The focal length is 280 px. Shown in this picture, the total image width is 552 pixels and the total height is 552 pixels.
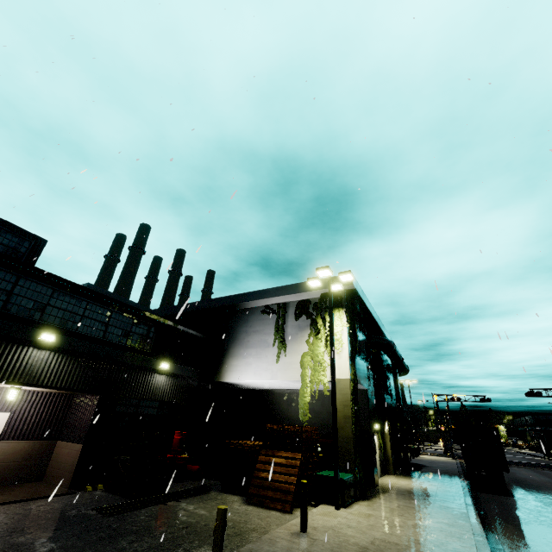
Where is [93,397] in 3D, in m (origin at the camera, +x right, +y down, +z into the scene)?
(-8.29, 5.51, 12.55)

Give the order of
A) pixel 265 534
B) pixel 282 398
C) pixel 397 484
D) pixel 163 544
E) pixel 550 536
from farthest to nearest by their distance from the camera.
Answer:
pixel 282 398 > pixel 397 484 > pixel 550 536 > pixel 265 534 > pixel 163 544

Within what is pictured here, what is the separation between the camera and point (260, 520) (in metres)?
9.12

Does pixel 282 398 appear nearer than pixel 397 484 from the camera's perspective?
No

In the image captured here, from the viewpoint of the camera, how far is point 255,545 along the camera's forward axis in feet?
22.6

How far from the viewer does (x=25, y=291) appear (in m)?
10.9

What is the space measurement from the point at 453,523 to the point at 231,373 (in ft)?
41.5

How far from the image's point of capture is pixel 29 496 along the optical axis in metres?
9.66

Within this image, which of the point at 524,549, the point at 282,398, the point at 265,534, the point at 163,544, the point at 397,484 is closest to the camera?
the point at 163,544

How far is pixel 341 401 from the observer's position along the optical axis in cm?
1370

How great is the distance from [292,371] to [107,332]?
9.97 metres

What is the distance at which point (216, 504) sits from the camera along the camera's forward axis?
1055 centimetres

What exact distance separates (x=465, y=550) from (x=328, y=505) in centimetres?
480

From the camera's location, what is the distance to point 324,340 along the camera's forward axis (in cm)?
1597

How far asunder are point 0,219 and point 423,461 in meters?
41.7

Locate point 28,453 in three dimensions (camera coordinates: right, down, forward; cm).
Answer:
(-1030, 737, 1147)

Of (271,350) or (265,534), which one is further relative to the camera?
(271,350)

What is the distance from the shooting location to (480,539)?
830cm

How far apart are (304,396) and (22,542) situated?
37.3ft

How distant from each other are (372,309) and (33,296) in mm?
18844

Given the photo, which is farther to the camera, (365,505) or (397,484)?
(397,484)

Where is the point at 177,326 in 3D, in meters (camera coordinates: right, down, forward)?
(-6.00, 3.07, 16.78)

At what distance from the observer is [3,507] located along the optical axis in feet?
28.5
